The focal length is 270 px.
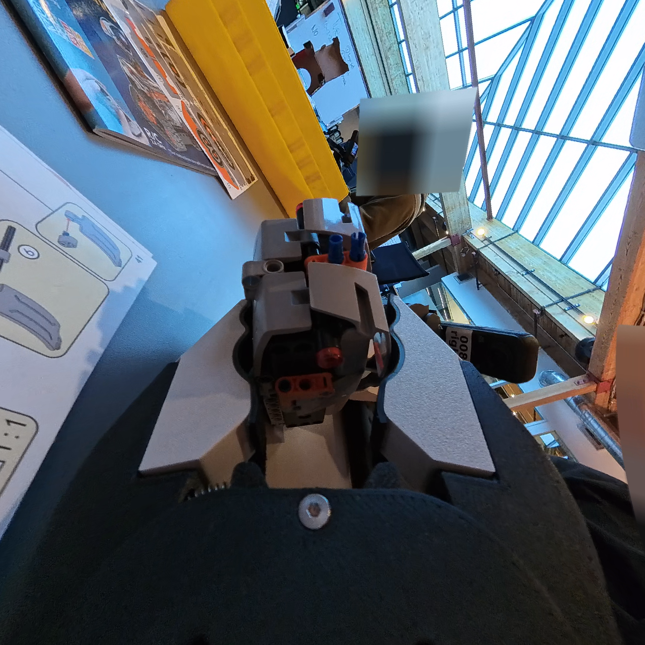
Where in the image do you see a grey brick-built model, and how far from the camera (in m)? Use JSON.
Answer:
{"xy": [286, 314], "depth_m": 0.084}

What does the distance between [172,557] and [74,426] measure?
6.0 cm

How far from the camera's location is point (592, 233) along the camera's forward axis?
14.796 feet

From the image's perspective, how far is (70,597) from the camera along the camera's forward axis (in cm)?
4.4

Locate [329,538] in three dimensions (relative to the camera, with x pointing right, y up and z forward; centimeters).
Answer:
(0.1, -3.7, 4.7)

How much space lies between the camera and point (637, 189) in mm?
2322

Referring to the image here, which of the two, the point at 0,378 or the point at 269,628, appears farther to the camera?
the point at 0,378

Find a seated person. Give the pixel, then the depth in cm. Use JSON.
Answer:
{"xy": [387, 213], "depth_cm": 104.1}

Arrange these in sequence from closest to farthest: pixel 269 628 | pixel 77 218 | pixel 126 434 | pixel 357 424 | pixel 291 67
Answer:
pixel 269 628 < pixel 126 434 < pixel 77 218 < pixel 357 424 < pixel 291 67

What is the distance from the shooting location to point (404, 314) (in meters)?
0.114

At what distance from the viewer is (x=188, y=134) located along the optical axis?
0.224 m

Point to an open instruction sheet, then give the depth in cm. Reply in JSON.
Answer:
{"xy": [52, 314], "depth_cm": 8.5}

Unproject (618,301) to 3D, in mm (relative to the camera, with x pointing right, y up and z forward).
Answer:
(3198, 227, 2923)

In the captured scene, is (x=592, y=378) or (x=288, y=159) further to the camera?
(x=592, y=378)

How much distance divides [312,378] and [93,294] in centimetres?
8.7

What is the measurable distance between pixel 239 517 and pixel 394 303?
0.097 m

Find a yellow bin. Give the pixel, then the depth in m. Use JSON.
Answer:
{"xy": [265, 97], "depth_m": 0.345}

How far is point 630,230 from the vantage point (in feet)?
8.317

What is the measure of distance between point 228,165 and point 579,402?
17.832ft

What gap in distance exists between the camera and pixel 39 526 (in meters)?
0.066

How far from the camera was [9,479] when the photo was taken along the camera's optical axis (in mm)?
62
